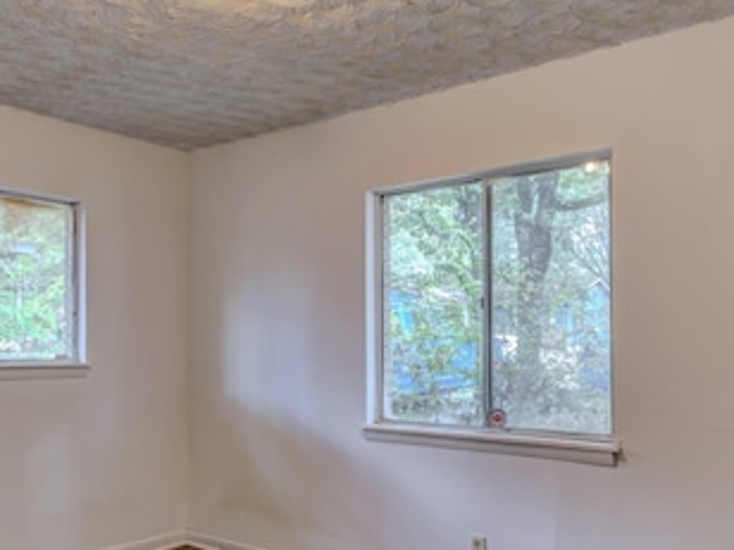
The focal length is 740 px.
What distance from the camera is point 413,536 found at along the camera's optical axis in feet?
11.6

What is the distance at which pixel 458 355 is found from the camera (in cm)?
359

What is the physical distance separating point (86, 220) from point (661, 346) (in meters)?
3.11

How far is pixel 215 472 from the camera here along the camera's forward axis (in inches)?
176

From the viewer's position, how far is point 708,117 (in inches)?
111

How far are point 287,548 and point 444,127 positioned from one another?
8.00ft

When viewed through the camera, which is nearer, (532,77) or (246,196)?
(532,77)

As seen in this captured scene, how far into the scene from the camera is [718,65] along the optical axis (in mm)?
2821

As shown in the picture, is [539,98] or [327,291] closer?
[539,98]

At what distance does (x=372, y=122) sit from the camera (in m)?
3.90

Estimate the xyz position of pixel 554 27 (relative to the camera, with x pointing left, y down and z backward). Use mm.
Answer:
(-720, -939, -2912)

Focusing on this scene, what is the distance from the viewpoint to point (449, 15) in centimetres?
281

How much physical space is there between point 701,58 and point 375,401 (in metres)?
2.15

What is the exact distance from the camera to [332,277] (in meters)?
4.00

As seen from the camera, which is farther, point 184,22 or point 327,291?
point 327,291

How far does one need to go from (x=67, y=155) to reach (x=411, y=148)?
1.91m

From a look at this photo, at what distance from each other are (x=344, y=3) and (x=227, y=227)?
6.81 ft

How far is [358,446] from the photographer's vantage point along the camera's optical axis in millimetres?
3800

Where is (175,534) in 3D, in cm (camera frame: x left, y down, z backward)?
(120, 163, -451)

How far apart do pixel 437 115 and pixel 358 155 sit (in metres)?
0.51

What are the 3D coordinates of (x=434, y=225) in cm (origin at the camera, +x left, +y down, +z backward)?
(-34, -24, -373)

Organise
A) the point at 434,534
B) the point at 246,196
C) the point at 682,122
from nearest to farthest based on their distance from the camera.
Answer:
the point at 682,122 < the point at 434,534 < the point at 246,196

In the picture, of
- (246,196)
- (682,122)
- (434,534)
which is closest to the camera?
(682,122)
